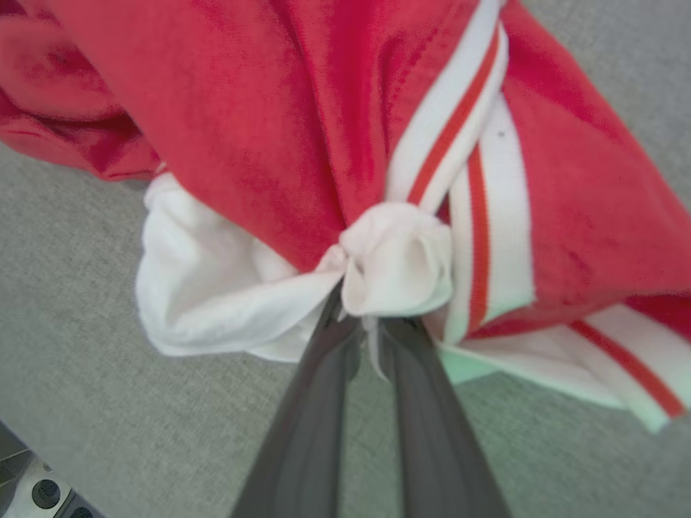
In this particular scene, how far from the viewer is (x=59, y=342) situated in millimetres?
135

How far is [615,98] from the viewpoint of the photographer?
110 millimetres

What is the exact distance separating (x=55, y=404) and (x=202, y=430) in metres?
0.063

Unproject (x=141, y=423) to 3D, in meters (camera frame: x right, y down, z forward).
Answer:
(-0.075, 0.061, 0.131)

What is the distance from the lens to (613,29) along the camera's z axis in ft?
0.368

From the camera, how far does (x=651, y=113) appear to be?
110mm

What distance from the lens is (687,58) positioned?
0.367 feet

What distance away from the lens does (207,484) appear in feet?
0.415

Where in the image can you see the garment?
[265, 107]

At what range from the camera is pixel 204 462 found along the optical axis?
0.413 ft

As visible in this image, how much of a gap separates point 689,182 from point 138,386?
0.206m

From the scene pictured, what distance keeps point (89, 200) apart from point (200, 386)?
8.1cm

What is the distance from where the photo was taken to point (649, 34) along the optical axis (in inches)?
4.43

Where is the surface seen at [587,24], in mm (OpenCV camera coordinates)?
(84, -81, 112)
